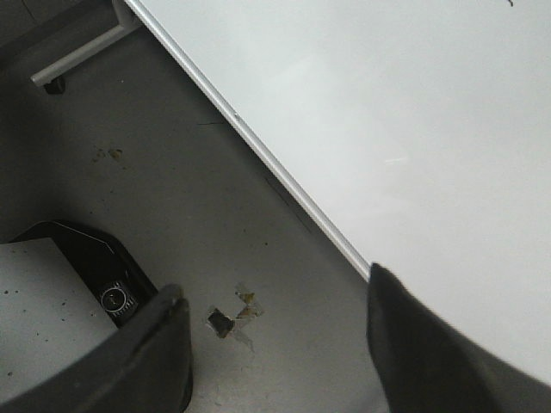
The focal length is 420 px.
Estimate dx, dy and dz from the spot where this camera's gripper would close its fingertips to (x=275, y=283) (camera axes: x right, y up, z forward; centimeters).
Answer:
(-0.9, -17.2, 87.9)

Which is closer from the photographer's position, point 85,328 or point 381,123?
point 381,123

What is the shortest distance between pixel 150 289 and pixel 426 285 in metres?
0.68

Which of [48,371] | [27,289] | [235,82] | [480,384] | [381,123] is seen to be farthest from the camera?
[27,289]

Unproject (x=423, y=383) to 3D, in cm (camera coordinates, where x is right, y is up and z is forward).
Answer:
(2.4, -3.1, 7.2)

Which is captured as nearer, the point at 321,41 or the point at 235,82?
the point at 321,41

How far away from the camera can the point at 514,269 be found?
0.36 meters

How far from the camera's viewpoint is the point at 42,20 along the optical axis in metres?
0.96

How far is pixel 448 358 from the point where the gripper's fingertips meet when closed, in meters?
0.05

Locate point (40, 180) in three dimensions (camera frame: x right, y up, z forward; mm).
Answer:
(-538, 38, 958)

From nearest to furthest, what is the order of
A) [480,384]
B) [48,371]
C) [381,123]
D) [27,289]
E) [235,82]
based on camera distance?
[480,384] < [381,123] < [235,82] < [48,371] < [27,289]

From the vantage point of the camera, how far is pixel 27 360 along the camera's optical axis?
1.814 feet

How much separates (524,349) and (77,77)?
103.7 cm

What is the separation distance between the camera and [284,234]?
3.368ft

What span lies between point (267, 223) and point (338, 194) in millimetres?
602

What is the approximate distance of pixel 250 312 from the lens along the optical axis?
38.26 inches

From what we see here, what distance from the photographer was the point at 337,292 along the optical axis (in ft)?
3.31

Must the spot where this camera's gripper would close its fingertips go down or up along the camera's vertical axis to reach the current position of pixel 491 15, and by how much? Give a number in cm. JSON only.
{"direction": "up", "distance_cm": 15.8}

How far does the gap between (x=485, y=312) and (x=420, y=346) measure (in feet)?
1.18

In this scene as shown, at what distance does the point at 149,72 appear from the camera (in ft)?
3.45

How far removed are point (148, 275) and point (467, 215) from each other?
763 millimetres

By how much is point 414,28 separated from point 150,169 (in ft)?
2.61

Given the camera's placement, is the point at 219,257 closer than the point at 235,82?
No

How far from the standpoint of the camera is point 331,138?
0.41m

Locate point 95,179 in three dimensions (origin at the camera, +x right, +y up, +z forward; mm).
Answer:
(-422, 41, 979)

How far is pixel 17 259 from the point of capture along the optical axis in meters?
0.67

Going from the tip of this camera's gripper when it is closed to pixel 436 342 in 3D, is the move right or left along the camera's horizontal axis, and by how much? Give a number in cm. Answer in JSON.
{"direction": "right", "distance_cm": 2.9}
